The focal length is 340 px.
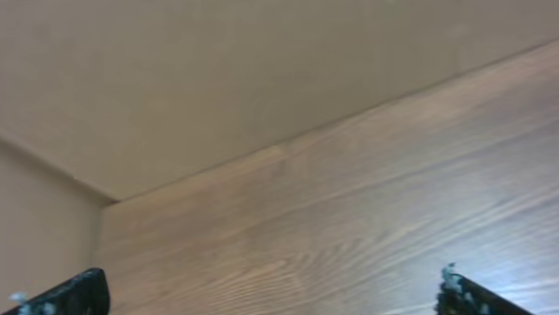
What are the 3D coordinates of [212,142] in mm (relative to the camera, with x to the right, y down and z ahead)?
(-143, -31, 730)

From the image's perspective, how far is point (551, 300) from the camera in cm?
43.8

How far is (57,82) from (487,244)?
0.723 meters

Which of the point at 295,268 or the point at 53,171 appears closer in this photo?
the point at 295,268

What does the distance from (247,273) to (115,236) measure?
38.4cm

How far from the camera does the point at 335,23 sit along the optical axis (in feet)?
1.775

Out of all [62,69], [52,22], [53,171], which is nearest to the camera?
[52,22]

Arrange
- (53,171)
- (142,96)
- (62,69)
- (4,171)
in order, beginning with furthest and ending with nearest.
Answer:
1. (53,171)
2. (4,171)
3. (142,96)
4. (62,69)

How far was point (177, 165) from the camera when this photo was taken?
0.781 m

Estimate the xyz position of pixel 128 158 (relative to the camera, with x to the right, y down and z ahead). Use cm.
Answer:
(-32.7, 0.3, 74.1)

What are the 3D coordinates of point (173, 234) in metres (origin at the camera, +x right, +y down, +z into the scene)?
(-0.233, 0.169, 0.744)

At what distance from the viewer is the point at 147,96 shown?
0.608 metres

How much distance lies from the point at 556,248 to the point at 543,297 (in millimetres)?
72

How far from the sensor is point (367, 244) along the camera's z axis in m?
0.567

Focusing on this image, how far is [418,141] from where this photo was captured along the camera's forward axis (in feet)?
2.057

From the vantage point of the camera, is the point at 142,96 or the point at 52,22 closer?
the point at 52,22

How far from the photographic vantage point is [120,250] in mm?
780

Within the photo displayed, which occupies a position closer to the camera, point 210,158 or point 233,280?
point 233,280

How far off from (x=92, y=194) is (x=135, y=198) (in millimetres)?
105

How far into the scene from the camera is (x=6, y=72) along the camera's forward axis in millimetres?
536

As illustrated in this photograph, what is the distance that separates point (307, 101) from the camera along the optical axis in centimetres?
67.0

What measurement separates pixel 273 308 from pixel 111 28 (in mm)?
508

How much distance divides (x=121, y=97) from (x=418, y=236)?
55.5cm
